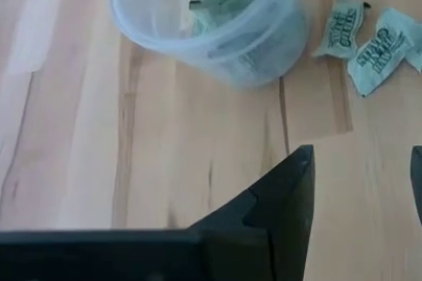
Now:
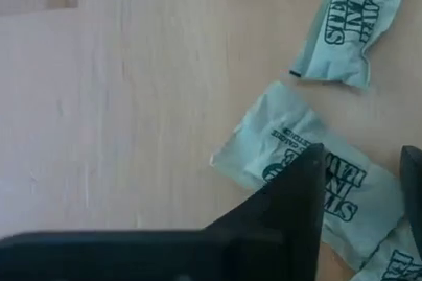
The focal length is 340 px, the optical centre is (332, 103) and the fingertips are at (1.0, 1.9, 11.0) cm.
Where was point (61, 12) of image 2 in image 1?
[345, 134]
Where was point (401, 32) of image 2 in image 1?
out of view
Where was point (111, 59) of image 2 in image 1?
[376, 159]
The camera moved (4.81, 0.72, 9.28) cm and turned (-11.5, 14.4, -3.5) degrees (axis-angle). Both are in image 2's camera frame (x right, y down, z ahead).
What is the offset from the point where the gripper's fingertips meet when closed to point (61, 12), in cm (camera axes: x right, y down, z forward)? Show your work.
Match in image 1: (345, 134)
Lens distortion: small
Without the rotation = (345, 134) rotated by (11.5, -14.4, 3.5) degrees = (258, 63)
Parallax in x = 258 - 61 = 197 px
Pixels from centre = 258 - 332 = -74 px
Depth = (focal length · move right - pixels from centre · move ahead) / parallax = (340 · 4.81 - (-74) · 9.28) / 197 = (1635.4 - (-686.72)) / 197 = 2322.12 / 197 = 11.8 cm
Right of the camera ≈ -9.6 cm
Down from the camera ≈ -3.2 cm
Offset = (right, down, depth) - fingertips = (-9.6, -3.2, 11.8) - (1.0, 1.9, 11.0) = (-10.6, -5.1, 0.8) cm
Between the fingers? no
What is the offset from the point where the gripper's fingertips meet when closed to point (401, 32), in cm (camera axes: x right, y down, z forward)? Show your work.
Match in image 1: out of view, so can't triangulate
Depth ≈ 12.2 cm
Right of the camera = (x - centre x) · depth / focal length = (401 - 332) · 12.2 / 340 = 2.5 cm
Down from the camera = (y - centre y) · depth / focal length = (32 - 103) · 12.2 / 340 = -2.5 cm
Offset = (right, down, depth) - fingertips = (2.5, -2.5, 12.2) - (1.0, 1.9, 11.0) = (1.5, -4.4, 1.2) cm
Between the fingers? no
